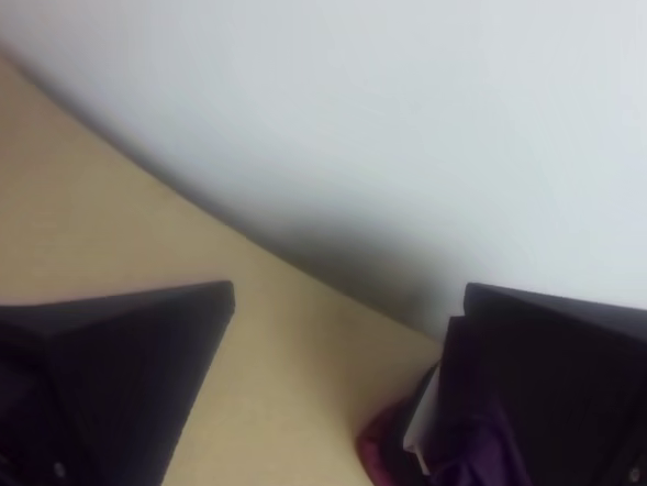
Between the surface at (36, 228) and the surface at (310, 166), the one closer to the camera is the surface at (36, 228).
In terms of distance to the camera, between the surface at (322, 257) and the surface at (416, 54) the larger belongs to the surface at (322, 257).
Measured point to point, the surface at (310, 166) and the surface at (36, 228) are 386 millimetres apart.
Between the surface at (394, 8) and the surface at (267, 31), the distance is 174 millimetres.
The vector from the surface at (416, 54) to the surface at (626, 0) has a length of 297 millimetres.
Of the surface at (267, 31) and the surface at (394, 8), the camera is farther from the surface at (267, 31).
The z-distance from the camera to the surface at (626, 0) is 274 millimetres.
